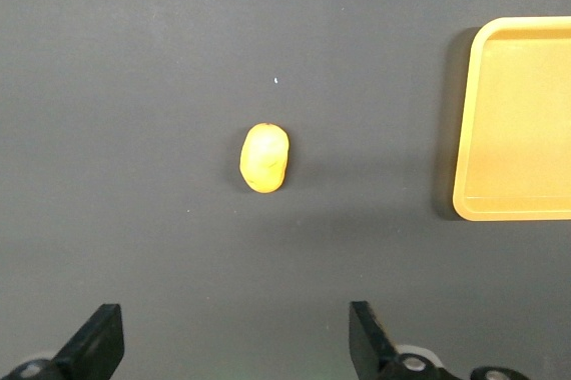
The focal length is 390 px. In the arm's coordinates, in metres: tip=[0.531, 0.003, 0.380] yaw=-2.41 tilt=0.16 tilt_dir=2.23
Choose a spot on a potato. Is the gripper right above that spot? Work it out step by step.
Potato: pixel (263, 154)
Going straight down, the gripper lands at: (256, 166)
Gap right in the image ≈ 0.010 m
Gap up in the image ≈ 0.015 m
Image right, in the arm's axes = (cos(yaw), sin(yaw)) = (cos(-2.41), sin(-2.41)) = (-0.744, -0.668)
Image up, in the arm's axes = (-sin(yaw), cos(yaw)) = (0.668, -0.744)
Move = gap right × image right + gap up × image up = 0.010 × (-0.744, -0.668) + 0.015 × (0.668, -0.744) = (0.003, -0.018) m
Target = tip + move = (0.531, 0.003) + (0.003, -0.018) = (0.534, -0.015) m
Distance to move = √(0.003² + (-0.018)²) = 0.018 m
Lined up (within 0.02 m)? 0.018 < 0.02, so yes
